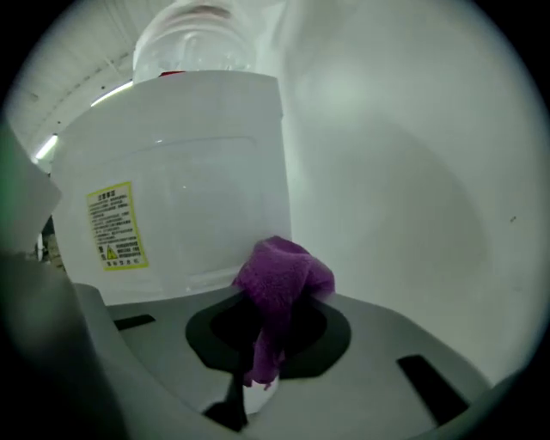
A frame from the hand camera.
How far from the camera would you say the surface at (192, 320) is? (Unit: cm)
6.0

